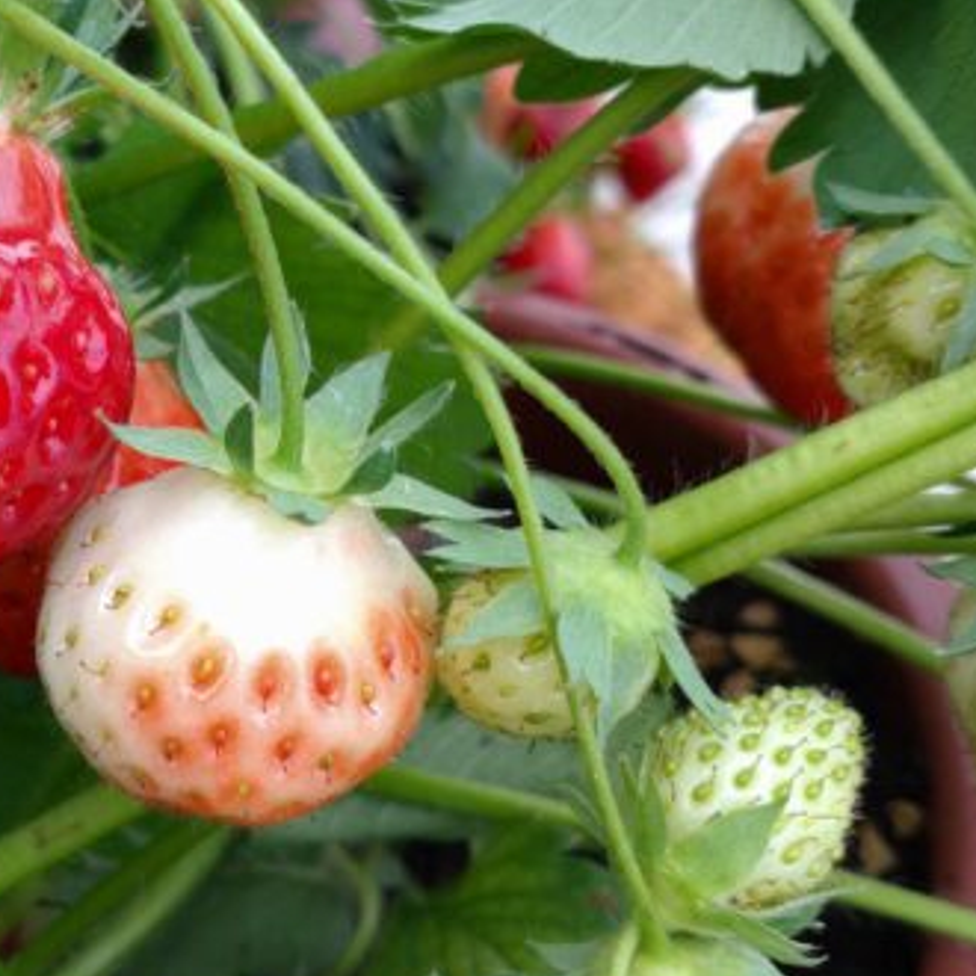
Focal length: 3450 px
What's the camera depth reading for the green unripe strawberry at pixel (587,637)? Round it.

0.24 m.

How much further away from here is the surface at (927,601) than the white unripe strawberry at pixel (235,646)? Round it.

0.12 m.

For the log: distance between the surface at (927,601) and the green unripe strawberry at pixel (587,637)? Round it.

0.14 m.

